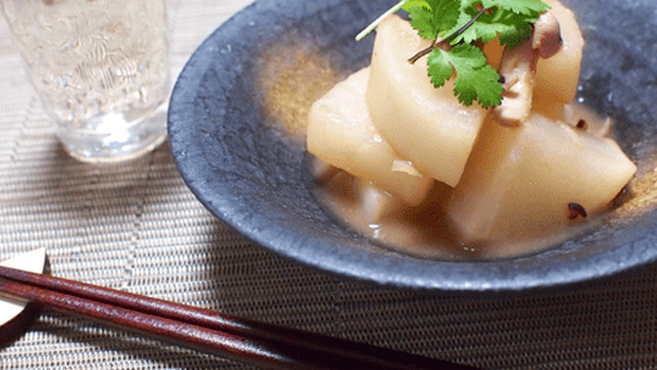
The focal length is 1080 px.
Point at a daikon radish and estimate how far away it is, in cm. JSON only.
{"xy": [418, 107], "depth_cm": 27.8}
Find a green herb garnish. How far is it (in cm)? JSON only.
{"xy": [467, 16], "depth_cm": 29.2}
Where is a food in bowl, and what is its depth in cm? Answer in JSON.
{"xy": [467, 121], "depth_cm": 27.6}
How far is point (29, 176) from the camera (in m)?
0.352
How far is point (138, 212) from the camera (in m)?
0.334
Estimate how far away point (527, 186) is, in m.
0.281
